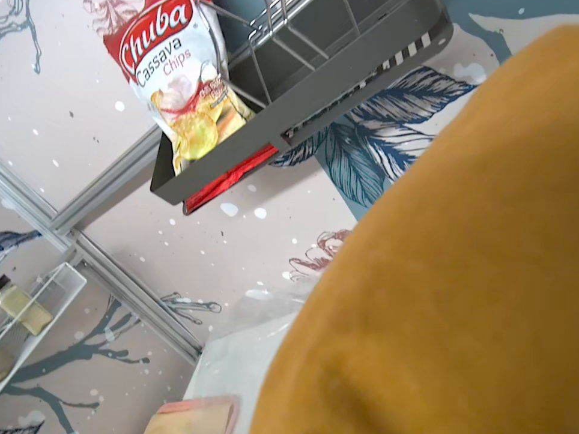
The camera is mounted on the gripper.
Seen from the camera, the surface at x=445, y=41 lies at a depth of 387mm.
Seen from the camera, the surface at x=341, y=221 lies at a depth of 731mm.
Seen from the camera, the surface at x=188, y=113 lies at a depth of 504mm.
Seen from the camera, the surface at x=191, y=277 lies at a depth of 897mm.
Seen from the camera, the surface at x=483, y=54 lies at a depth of 541mm.
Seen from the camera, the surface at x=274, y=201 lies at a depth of 737mm.
